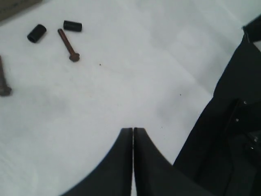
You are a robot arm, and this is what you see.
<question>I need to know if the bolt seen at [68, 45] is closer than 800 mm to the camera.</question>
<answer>Yes</answer>
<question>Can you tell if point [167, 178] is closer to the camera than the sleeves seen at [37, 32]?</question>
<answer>Yes</answer>
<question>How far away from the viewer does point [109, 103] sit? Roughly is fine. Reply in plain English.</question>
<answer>Along the camera's viewing axis, point [109, 103] is 394 mm out.</answer>
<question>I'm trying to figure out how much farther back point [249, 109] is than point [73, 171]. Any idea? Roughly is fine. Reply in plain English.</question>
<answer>Point [249, 109] sits deeper in the scene than point [73, 171], by 192 mm.</answer>
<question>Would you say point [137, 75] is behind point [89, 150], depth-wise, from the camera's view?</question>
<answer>Yes</answer>
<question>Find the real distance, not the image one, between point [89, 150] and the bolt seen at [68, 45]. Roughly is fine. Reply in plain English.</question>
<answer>The bolt seen at [68, 45] lies at a distance from point [89, 150] of about 198 mm.</answer>
